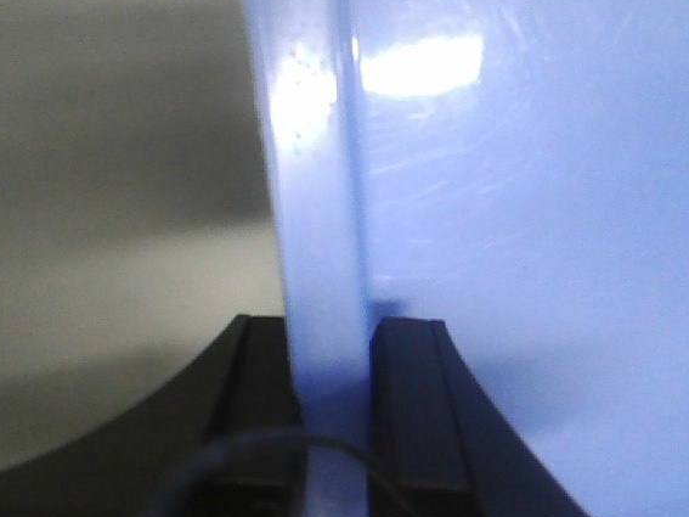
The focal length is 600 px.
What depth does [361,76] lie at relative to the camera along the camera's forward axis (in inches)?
4.69

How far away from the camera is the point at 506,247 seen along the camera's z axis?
136mm

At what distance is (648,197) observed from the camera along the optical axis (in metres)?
0.139

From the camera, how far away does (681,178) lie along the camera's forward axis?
14.1cm

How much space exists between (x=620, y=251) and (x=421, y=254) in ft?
0.157

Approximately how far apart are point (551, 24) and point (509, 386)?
0.084m

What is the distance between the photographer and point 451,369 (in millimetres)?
97

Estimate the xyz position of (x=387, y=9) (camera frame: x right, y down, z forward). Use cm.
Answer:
(0.8, -4.8, 11.5)

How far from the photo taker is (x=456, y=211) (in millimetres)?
130

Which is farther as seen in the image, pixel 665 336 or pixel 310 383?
pixel 665 336

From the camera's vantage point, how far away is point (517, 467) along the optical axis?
75 mm

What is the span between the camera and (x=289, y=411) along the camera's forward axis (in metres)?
0.090

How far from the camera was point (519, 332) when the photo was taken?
14.5 cm

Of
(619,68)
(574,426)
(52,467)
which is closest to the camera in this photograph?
(52,467)

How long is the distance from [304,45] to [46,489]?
6.5cm

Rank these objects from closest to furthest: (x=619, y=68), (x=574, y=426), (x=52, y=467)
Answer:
(x=52, y=467), (x=619, y=68), (x=574, y=426)

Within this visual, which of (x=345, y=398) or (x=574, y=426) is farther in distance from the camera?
(x=574, y=426)

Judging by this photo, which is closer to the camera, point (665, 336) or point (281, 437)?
point (281, 437)

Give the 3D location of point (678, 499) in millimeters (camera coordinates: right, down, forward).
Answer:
(92, 67, 174)

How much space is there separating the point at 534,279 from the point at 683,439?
7.1cm

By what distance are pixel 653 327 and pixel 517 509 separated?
0.341 ft

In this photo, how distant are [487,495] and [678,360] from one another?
114 millimetres

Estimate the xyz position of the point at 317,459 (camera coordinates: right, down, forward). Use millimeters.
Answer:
(-5, 34, 105)
